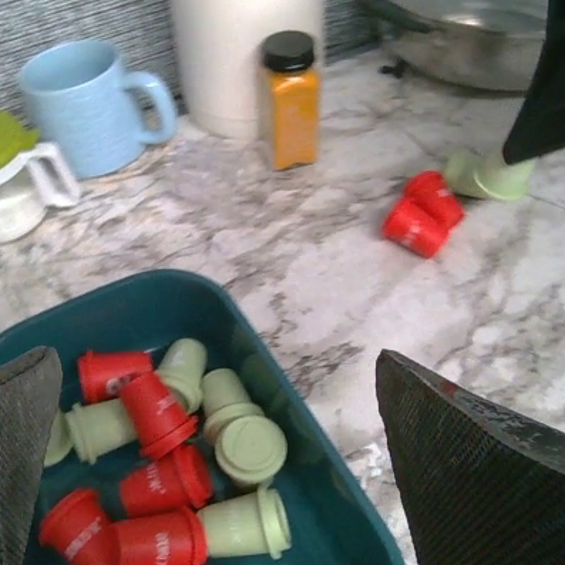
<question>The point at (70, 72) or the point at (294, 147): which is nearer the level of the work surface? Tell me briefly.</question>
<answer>The point at (294, 147) is lower.</answer>
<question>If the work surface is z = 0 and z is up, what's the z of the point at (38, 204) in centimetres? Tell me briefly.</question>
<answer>It's 1.9cm up.</answer>
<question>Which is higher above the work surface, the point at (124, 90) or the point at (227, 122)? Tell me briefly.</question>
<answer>The point at (124, 90) is higher.</answer>
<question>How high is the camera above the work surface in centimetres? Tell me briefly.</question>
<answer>It's 31.9cm up.</answer>
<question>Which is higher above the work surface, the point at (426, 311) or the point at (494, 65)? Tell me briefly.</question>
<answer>The point at (494, 65) is higher.</answer>
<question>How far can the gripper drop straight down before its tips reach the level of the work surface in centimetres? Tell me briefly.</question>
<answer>The tips are 19.2cm up.</answer>
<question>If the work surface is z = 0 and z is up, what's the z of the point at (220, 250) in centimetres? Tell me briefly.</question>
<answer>Its height is 0.0cm.</answer>
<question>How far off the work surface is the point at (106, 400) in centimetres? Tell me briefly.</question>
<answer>It's 2.0cm up.</answer>
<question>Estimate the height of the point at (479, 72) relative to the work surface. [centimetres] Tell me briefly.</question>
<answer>Its height is 3.1cm.</answer>
